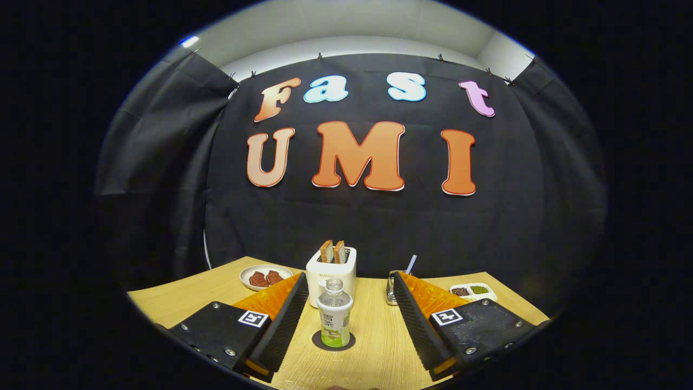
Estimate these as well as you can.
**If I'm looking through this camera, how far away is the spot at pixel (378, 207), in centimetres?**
62.4 centimeters.

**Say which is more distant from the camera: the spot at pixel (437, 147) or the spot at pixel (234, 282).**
The spot at pixel (437, 147).

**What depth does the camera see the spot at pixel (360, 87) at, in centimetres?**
66.4 centimeters.

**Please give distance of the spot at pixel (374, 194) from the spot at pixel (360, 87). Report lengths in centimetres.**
58.4 centimeters.

